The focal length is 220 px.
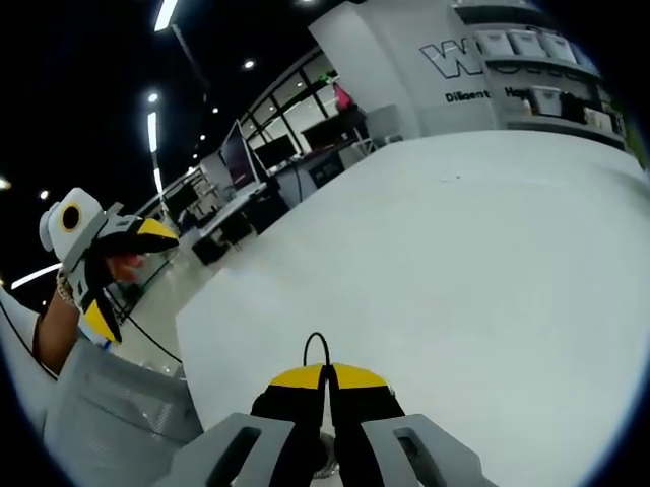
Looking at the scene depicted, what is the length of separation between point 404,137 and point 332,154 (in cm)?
79.0

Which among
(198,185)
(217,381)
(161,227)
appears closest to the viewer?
(161,227)

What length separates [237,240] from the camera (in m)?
3.396

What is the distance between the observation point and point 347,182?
25.70 inches

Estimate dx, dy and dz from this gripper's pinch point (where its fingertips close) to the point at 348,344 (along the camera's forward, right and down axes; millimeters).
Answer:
(70, 17, 23)

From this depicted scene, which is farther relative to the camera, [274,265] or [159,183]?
[159,183]

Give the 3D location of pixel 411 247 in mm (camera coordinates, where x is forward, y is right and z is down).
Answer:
(270, 112, -14)

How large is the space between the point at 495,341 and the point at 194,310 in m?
0.523

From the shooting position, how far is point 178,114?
2.296 metres

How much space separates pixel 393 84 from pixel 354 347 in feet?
7.895

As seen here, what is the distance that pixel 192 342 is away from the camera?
1.021ft

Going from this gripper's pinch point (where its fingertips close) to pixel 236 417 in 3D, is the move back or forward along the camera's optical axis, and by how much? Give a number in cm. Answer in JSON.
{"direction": "back", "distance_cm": 7.6}

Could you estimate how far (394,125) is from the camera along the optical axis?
186.3cm

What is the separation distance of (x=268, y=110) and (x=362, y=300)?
4.622 m

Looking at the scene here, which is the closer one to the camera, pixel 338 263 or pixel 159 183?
pixel 338 263

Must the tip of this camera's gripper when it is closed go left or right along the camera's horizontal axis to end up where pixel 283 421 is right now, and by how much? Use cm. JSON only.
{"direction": "left", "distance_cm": 1.7}

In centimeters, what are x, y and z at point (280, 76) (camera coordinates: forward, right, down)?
(276.6, -83.9, -324.8)

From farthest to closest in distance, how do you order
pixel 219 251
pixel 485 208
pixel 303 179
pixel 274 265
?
pixel 219 251 > pixel 303 179 > pixel 274 265 > pixel 485 208

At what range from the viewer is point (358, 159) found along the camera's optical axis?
2199 mm

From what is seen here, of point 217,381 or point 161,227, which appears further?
point 217,381

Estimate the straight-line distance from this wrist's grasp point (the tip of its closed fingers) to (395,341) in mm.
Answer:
77

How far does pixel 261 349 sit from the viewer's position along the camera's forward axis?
23.7 centimetres

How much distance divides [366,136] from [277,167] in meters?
1.193

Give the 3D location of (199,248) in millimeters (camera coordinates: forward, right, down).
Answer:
(3225, -2196, -162)

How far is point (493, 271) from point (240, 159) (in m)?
0.752

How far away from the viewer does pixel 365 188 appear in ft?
1.762

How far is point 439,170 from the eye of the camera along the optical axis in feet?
1.433
